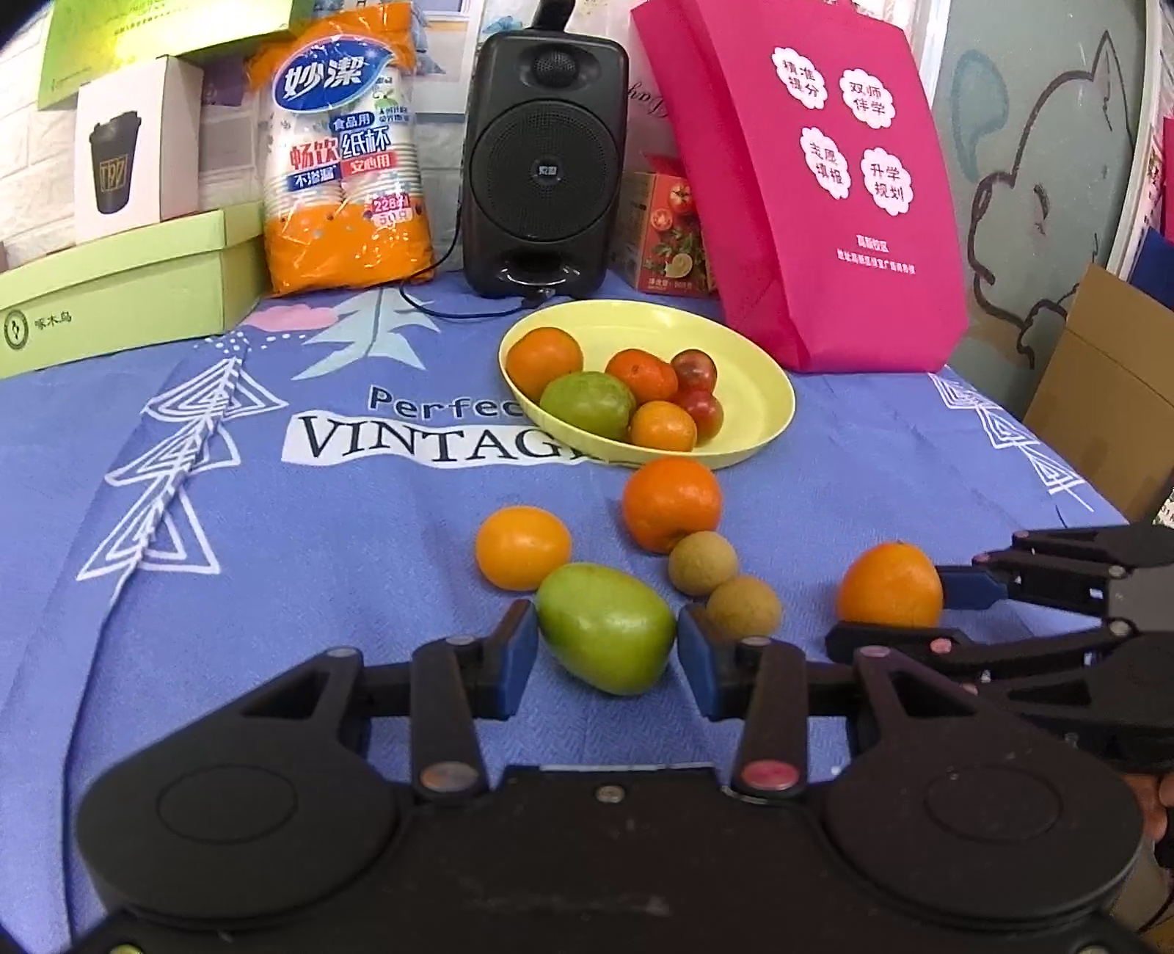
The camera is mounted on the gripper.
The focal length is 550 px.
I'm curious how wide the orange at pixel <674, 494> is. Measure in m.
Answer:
Close to 0.041 m.
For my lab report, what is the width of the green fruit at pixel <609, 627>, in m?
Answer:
Around 0.041 m across.
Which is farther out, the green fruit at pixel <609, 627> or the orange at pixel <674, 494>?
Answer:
It would be the orange.
